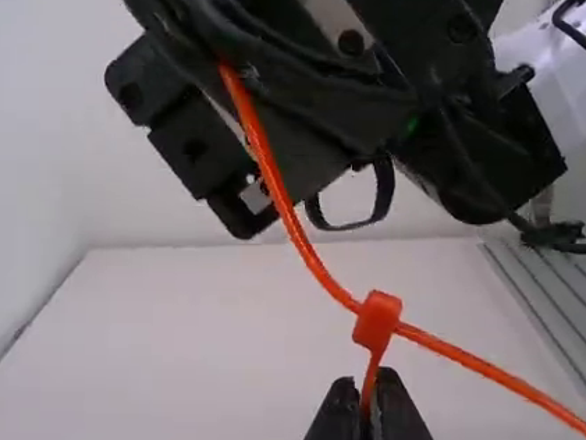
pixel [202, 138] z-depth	17.5 cm
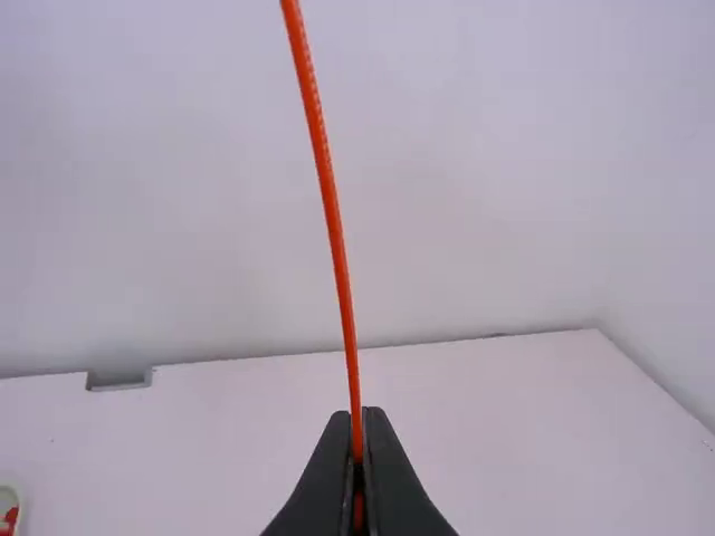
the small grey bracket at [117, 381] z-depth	49.8 cm
